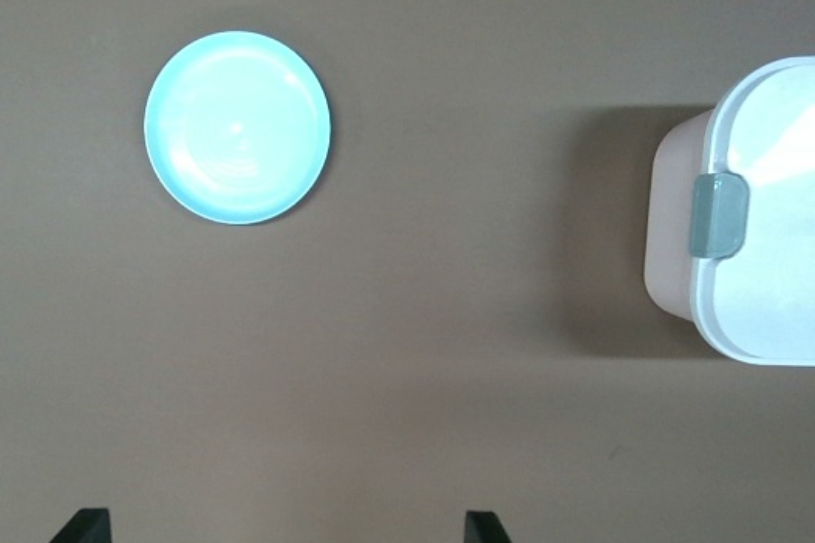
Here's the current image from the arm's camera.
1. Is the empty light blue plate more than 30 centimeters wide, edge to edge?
no
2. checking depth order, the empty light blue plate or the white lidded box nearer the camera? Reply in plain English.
The nearer one is the white lidded box.
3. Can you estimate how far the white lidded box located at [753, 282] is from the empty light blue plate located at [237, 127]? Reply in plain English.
47.7 centimeters
